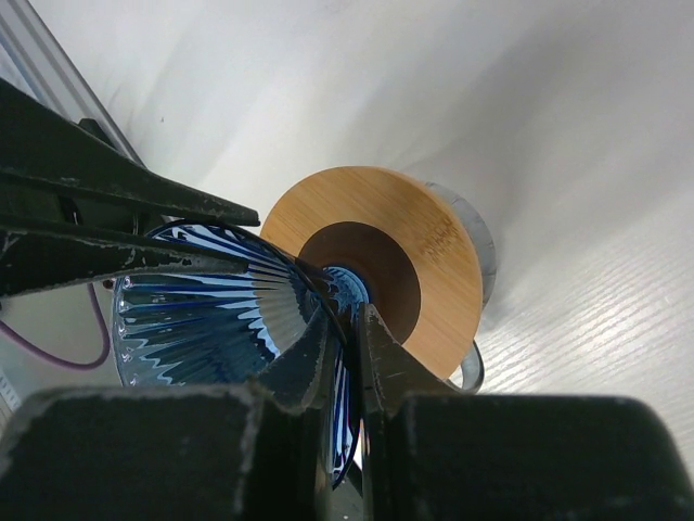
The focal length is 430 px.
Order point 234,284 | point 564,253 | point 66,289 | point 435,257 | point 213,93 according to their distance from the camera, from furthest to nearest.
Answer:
point 66,289
point 213,93
point 564,253
point 435,257
point 234,284

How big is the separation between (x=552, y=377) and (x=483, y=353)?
0.151 ft

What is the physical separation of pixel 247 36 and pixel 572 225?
0.895 ft

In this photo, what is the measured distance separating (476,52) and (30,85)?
0.476 meters

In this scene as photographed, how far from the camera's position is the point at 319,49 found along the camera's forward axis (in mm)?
302

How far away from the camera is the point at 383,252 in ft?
0.644

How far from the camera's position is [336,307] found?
132 mm

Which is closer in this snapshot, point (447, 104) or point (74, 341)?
point (447, 104)

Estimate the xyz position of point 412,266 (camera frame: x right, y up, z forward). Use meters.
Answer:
(0.027, -0.001, 0.193)

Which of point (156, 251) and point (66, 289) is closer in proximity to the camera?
point (156, 251)

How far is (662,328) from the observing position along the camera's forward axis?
0.243 m

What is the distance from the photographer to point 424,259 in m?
0.190

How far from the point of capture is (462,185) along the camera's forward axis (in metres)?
0.277

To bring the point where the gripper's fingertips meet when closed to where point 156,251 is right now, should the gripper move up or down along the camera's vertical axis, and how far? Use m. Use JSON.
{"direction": "up", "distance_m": 0.020}

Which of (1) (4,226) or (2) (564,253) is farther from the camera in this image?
(2) (564,253)

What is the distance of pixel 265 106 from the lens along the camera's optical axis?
33.4 cm

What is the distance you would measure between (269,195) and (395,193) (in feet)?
0.603

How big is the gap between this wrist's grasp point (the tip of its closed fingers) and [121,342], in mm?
82

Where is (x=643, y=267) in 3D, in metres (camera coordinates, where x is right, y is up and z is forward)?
(0.168, -0.002, 0.241)

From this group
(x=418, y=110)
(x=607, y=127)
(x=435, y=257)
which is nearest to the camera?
(x=435, y=257)

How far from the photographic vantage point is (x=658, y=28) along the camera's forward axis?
0.710ft

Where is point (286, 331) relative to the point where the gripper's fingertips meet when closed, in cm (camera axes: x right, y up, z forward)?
(-2.8, -1.3, 3.8)

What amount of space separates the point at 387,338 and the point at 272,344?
0.303 feet

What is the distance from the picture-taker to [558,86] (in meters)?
0.241

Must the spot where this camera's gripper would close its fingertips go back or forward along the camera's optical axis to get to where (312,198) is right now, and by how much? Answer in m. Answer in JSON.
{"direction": "forward", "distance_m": 0.061}

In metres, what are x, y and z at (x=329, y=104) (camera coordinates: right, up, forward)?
(-0.017, 0.116, 0.309)

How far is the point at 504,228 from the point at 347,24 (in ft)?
0.574
